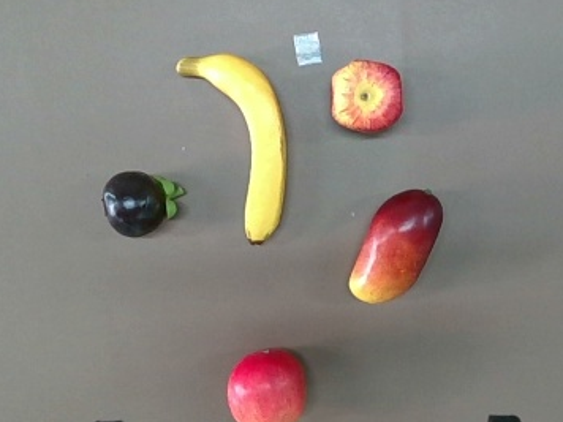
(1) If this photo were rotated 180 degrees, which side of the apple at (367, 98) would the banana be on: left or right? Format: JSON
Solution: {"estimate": "right"}
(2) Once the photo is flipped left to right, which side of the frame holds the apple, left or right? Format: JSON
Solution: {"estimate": "left"}
